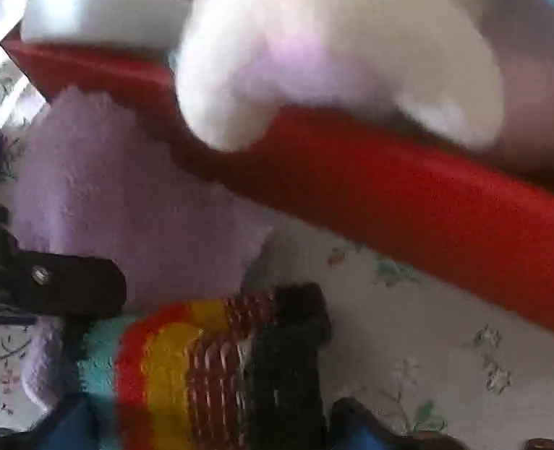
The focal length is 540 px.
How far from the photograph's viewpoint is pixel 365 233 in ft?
0.596

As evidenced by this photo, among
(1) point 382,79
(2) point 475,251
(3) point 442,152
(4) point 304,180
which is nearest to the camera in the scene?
(1) point 382,79

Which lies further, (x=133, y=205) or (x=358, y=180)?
(x=133, y=205)

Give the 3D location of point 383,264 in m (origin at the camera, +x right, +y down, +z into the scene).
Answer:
(0.038, 0.014, 0.190)

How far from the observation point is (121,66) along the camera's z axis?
0.556 feet

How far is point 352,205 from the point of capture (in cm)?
16.8

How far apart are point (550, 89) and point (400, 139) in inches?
1.81

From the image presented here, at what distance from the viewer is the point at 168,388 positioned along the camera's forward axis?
0.130m

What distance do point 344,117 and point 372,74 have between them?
0.043m

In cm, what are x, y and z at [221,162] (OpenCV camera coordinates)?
(-2.0, -2.2, 19.2)

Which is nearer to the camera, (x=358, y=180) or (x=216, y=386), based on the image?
(x=216, y=386)

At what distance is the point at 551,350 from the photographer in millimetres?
162

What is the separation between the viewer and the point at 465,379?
0.164m

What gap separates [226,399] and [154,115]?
104 millimetres

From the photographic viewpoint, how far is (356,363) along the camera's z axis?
0.175 meters

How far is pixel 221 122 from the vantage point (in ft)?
0.396
